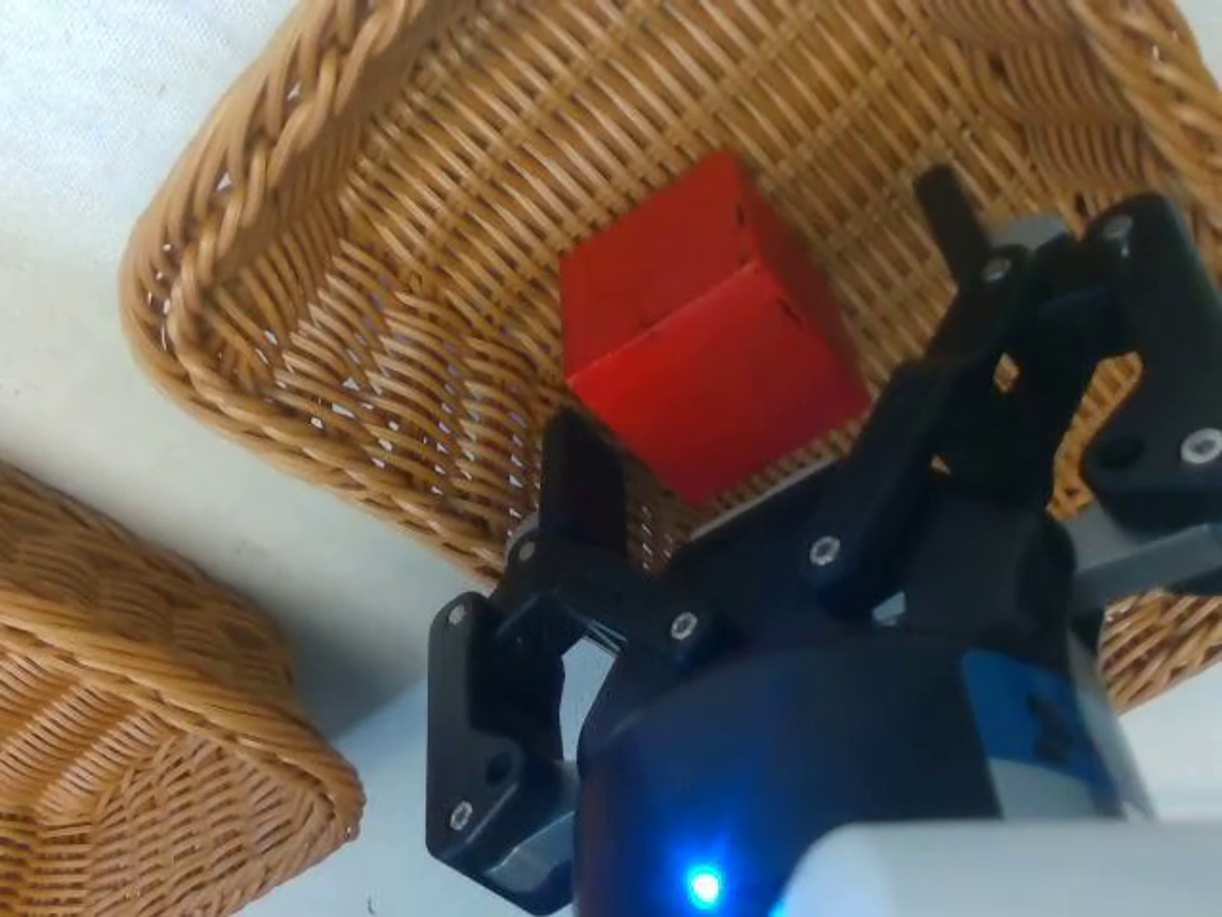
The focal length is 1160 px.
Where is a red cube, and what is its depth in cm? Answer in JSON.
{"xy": [709, 356], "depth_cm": 24.5}
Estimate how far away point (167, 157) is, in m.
0.277
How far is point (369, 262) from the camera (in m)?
0.280
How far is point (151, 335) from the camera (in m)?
0.233
